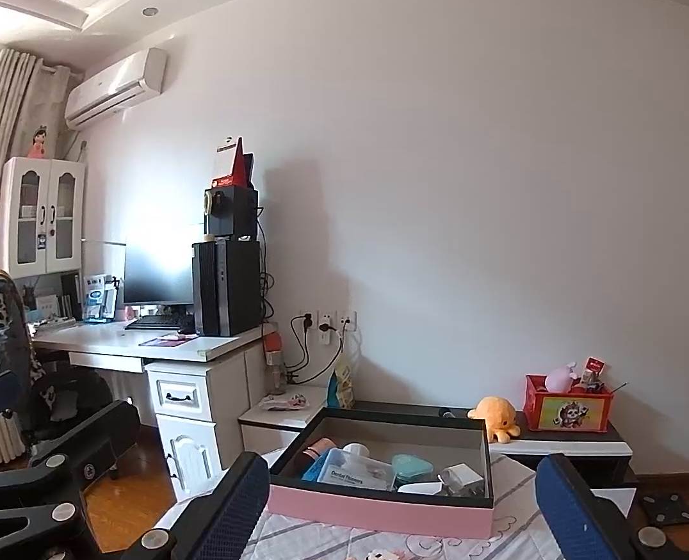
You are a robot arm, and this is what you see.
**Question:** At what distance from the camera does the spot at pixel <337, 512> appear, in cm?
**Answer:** Estimated at 41 centimeters.

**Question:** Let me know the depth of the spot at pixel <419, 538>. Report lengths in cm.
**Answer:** Approximately 37 centimeters.

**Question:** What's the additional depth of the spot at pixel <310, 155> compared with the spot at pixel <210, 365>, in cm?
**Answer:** The spot at pixel <310, 155> is 42 centimeters farther back.

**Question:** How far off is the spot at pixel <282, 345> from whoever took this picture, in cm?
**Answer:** Depth: 165 centimeters.

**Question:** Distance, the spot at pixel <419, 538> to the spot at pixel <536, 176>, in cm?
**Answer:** Just about 148 centimeters.

